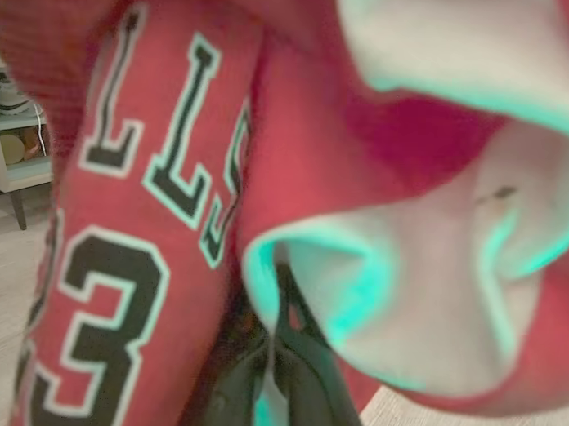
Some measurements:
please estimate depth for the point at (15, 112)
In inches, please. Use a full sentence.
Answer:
Measured from the camera, the point at (15, 112) is 49.2 inches away.
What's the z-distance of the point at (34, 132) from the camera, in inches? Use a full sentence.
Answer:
From where the picture was taken, the point at (34, 132) is about 52.6 inches away.
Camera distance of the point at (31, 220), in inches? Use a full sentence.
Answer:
The camera is separated from the point at (31, 220) by 52.3 inches.
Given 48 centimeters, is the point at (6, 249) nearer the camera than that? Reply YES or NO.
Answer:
NO
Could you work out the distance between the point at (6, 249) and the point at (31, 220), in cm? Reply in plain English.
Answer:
Straight-line distance, the point at (6, 249) to the point at (31, 220): 19.4 centimeters.
